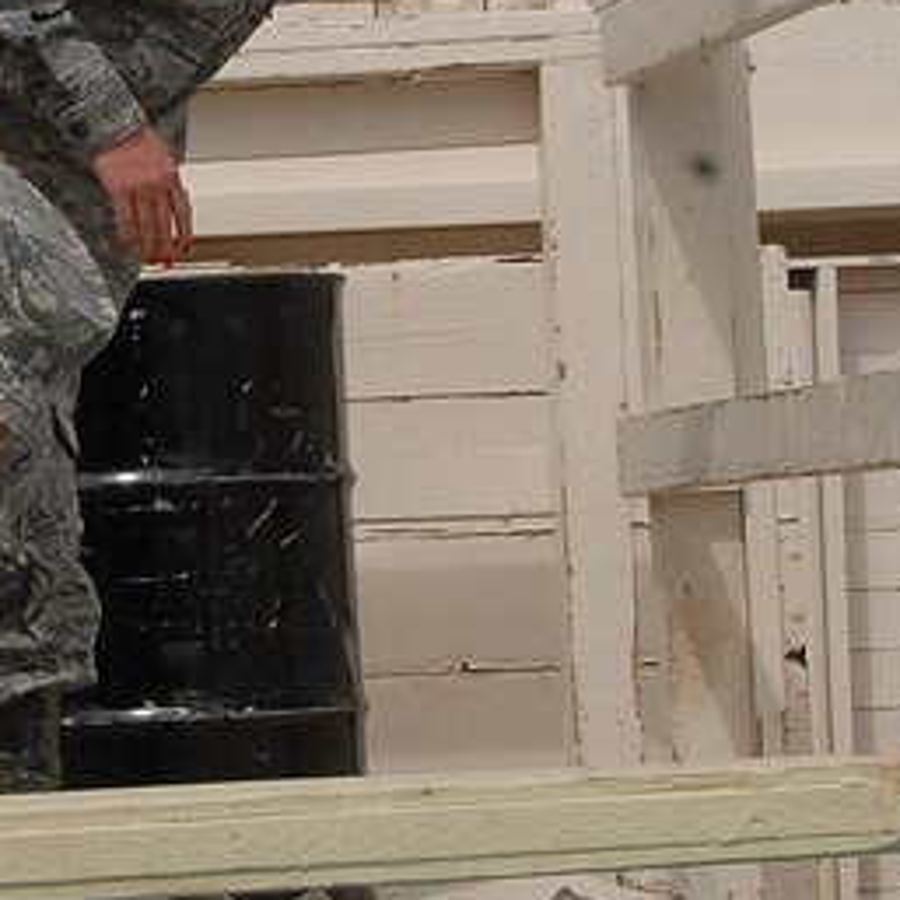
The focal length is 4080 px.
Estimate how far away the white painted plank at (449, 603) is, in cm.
680.9
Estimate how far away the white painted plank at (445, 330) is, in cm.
681.2
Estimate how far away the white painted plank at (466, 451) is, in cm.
681.2
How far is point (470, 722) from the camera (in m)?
6.836
